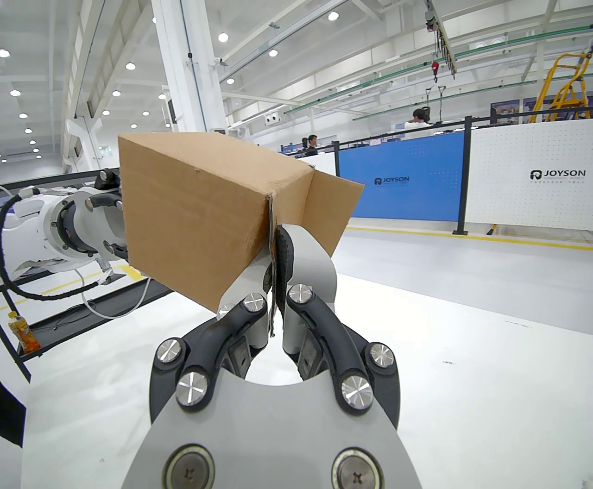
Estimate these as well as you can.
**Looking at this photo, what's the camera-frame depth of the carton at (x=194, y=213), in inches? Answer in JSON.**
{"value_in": 4.5}

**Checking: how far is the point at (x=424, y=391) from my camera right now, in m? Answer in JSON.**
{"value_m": 0.252}

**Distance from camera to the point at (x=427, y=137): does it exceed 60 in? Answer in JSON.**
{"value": true}

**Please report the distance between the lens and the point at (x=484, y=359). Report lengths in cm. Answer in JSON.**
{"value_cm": 27.4}

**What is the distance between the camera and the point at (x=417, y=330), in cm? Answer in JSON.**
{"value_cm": 34.1}

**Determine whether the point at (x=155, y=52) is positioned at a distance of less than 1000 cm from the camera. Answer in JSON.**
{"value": true}

